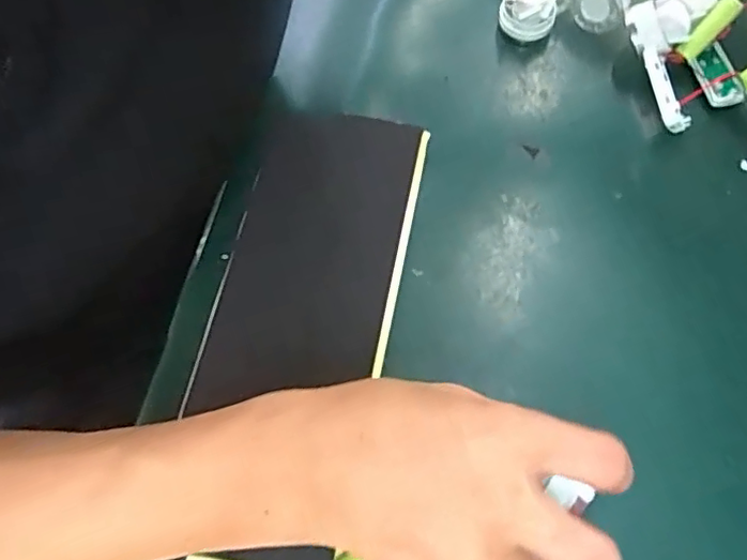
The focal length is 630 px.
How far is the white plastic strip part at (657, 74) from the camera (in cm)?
43.0
